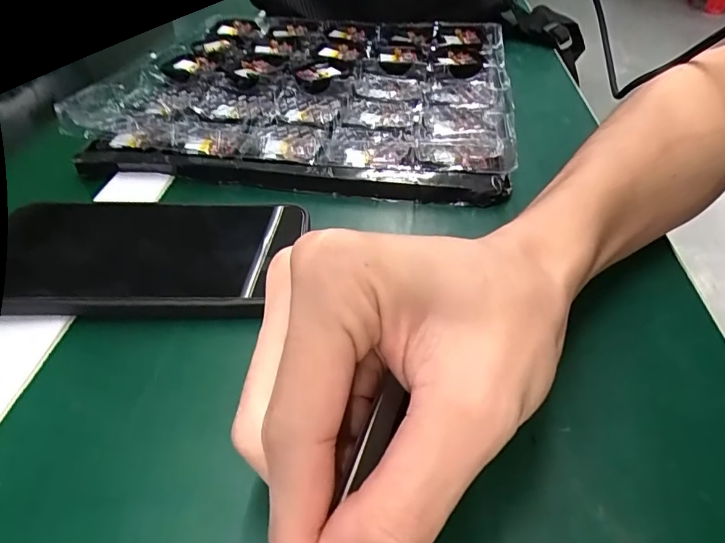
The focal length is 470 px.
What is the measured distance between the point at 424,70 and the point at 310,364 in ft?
1.131

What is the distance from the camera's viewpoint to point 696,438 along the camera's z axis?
0.594 feet

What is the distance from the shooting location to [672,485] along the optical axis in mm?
166

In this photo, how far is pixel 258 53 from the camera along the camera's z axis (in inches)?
16.66

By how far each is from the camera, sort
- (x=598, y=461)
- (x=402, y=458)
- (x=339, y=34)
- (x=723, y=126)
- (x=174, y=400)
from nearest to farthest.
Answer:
(x=402, y=458)
(x=598, y=461)
(x=174, y=400)
(x=723, y=126)
(x=339, y=34)

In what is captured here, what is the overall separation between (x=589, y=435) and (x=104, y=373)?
0.197m

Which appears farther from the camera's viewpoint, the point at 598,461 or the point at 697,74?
the point at 697,74

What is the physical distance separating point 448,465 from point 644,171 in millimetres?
180

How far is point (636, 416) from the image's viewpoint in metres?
0.188

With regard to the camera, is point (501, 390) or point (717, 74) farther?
point (717, 74)

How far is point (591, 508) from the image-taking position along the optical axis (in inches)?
6.28

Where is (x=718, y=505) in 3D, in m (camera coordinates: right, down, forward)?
(0.121, 0.079, 0.160)

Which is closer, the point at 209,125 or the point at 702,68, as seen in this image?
the point at 702,68

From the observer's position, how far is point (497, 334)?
0.133 m

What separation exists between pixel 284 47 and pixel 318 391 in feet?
1.305

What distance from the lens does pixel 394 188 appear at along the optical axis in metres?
0.290

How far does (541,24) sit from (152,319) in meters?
0.480

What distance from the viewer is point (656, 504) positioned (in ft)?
0.529

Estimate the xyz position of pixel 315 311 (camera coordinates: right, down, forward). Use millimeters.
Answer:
(-12, 11, 124)

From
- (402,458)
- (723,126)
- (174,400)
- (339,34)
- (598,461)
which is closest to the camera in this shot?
(402,458)

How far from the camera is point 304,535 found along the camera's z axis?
0.118 metres

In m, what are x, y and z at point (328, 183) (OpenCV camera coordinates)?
(-0.021, -0.054, 0.294)

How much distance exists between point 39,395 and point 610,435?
22.7 centimetres
